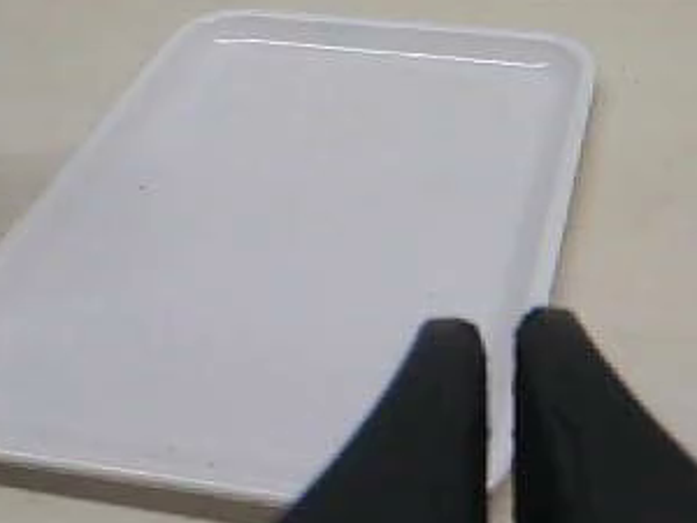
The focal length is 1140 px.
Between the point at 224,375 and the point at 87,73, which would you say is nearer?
the point at 224,375

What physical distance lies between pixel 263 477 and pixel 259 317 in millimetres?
71

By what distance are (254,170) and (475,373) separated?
36.7 cm

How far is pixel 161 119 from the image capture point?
49.7 cm

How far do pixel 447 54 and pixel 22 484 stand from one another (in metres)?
0.27

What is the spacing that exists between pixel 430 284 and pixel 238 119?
0.444 ft

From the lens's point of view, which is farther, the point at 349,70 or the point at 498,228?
the point at 349,70

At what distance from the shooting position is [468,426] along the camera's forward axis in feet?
0.30

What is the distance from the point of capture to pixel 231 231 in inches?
17.14

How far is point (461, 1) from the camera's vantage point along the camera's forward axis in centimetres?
56.1

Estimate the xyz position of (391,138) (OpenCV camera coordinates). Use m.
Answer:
(0.018, -0.051, 0.474)

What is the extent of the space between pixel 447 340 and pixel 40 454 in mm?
269

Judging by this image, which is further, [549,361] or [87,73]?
[87,73]

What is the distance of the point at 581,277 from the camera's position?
15.79 inches

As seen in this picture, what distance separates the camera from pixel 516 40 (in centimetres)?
50.9

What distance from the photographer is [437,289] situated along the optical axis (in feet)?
1.32

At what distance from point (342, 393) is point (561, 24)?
0.25 m

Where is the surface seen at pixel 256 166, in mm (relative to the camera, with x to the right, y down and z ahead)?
(-37, -39, 466)

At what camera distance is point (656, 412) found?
35.3cm

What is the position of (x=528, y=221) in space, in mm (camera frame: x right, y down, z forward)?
(67, -14, 426)

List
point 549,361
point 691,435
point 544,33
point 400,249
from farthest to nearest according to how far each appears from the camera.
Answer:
1. point 544,33
2. point 400,249
3. point 691,435
4. point 549,361

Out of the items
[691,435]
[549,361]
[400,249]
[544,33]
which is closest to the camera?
[549,361]

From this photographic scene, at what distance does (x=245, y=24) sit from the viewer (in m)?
0.54
